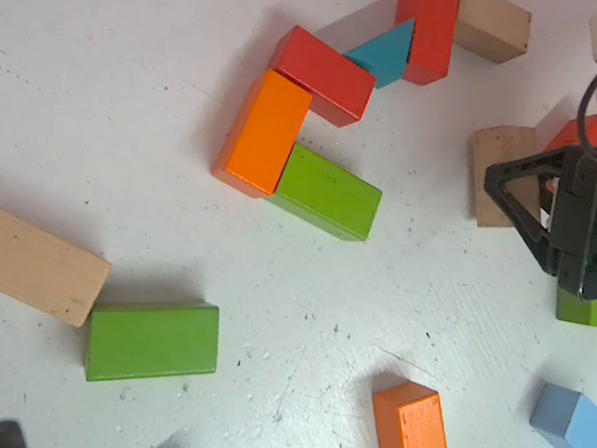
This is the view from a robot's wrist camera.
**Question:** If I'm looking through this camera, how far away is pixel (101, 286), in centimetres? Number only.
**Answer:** 28.3

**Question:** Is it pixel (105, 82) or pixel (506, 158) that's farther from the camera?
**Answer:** pixel (506, 158)

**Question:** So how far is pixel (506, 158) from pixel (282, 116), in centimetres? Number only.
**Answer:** 16.5

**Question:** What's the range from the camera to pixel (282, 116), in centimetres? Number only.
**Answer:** 31.7

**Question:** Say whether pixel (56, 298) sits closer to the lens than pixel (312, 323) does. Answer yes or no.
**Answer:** yes

